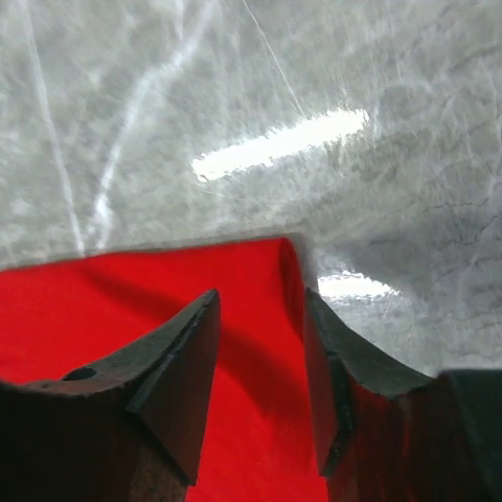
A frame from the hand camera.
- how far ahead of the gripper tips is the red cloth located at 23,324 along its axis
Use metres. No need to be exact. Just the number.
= 0.07
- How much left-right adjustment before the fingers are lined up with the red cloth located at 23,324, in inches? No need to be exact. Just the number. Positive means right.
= -7
